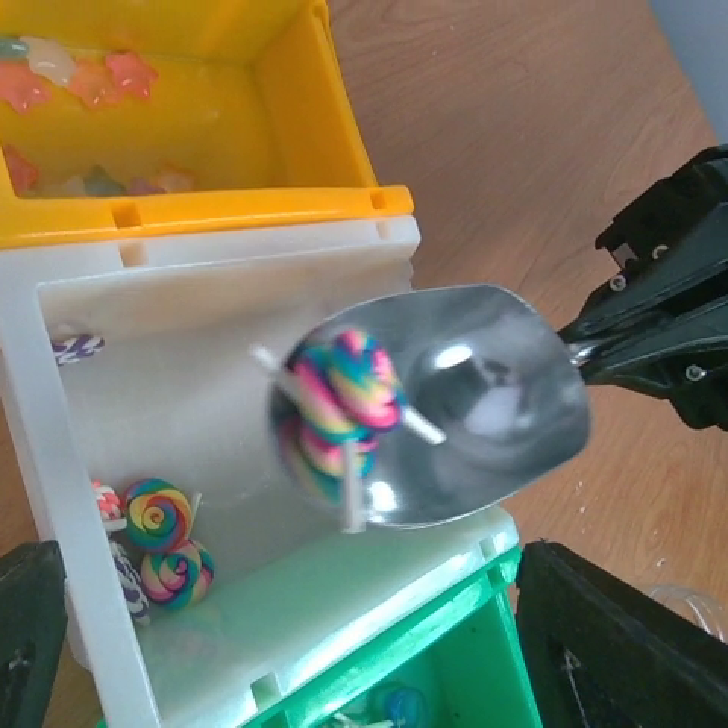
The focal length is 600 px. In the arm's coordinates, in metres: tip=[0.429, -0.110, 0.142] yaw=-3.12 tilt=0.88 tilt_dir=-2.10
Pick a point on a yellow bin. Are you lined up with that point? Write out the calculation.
Yellow bin: at (249, 109)
Where the gripper would land if lowered vertically: (88, 559)
Offset right in the picture ≈ 0.053 m
Offset up in the picture ≈ 0.200 m
Picture right, in the arm's axes = (cos(yaw), sin(yaw)) = (cos(-3.12), sin(-3.12)) = (-1.000, -0.022)
Picture up, in the arm's axes = (-sin(yaw), cos(yaw)) = (0.022, -1.000)
Move = offset right · picture right + offset up · picture up = 0.053 · (-1.000, -0.022) + 0.200 · (0.022, -1.000) = (-0.049, -0.201) m
New position = tip + move = (0.429, -0.110) + (-0.049, -0.201) = (0.380, -0.311) m
Distance to move = √((-0.049)² + (-0.201)²) = 0.207 m
Lined up (within 0.02 m)? 0.207 ≥ 0.02, so no
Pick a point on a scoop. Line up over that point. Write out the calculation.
Scoop: at (484, 367)
Where the gripper would land if lowered vertically: (88, 559)
Offset right in the picture ≈ 0.087 m
Offset up in the picture ≈ 0.056 m
Picture right, in the arm's axes = (cos(yaw), sin(yaw)) = (cos(-3.12), sin(-3.12)) = (-1.000, -0.022)
Picture up, in the arm's axes = (-sin(yaw), cos(yaw)) = (0.022, -1.000)
Move = offset right · picture right + offset up · picture up = 0.087 · (-1.000, -0.022) + 0.056 · (0.022, -1.000) = (-0.086, -0.058) m
New position = tip + move = (0.429, -0.110) + (-0.086, -0.058) = (0.343, -0.168) m
Distance to move = √((-0.086)² + (-0.058)²) = 0.104 m
Already lined up (within 0.02 m)? 0.104 ≥ 0.02, so no
